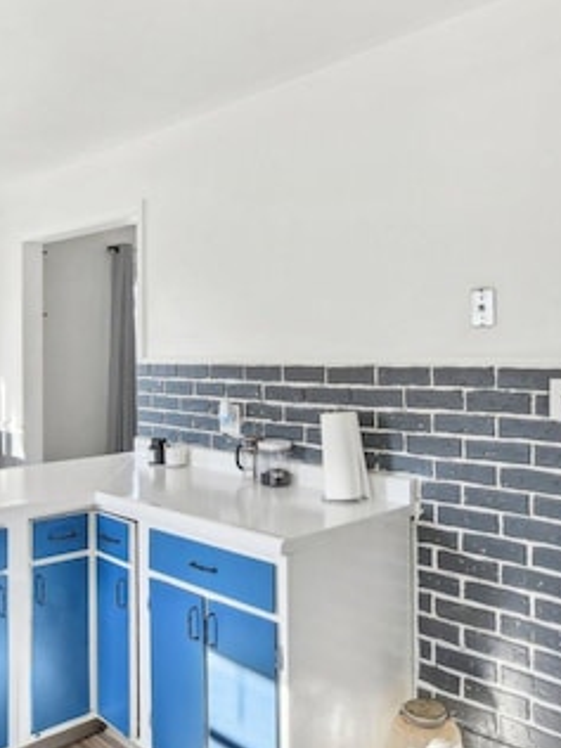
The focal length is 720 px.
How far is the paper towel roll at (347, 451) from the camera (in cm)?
248.4
